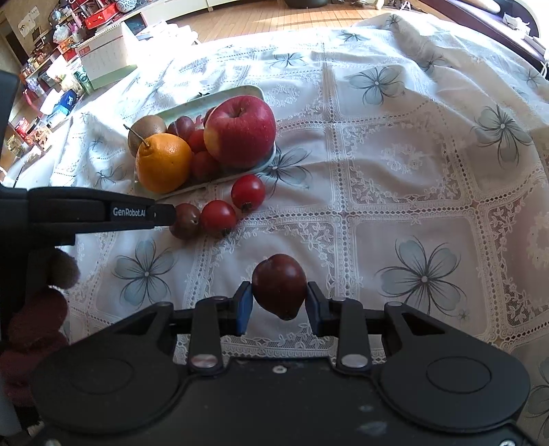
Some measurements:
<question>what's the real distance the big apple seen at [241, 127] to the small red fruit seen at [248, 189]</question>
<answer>About 2.3 inches, straight-line.</answer>
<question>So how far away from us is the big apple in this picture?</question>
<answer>Around 8.7 inches.</answer>
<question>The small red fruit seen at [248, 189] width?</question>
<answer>It measures about 1.3 inches.</answer>
